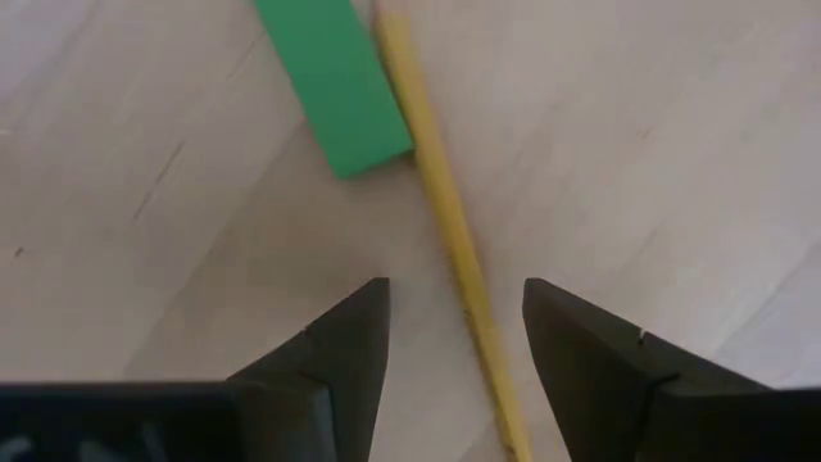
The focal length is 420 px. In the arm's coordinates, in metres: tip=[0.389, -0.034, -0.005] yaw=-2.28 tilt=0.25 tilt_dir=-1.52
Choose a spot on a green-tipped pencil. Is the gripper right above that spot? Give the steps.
Green-tipped pencil: pixel (449, 220)
Going straight down, the gripper lands at: (447, 295)
Gap right in the picture ≈ -0.001 m
Gap up in the picture ≈ 0.021 m
Picture right, in the arm's axes = (cos(yaw), sin(yaw)) = (cos(-2.28), sin(-2.28)) = (-0.651, -0.759)
Picture up, in the arm's axes = (-sin(yaw), cos(yaw)) = (0.759, -0.651)
Move = gap right · picture right + gap up · picture up = -0.001 · (-0.651, -0.759) + 0.021 · (0.759, -0.651) = (0.017, -0.013) m
New position = tip + move = (0.389, -0.034) + (0.017, -0.013) = (0.406, -0.047) m
Length of the move = √(0.017² + (-0.013)²) = 0.021 m
Lined up (within 0.02 m)? 0.021 ≥ 0.02, so no
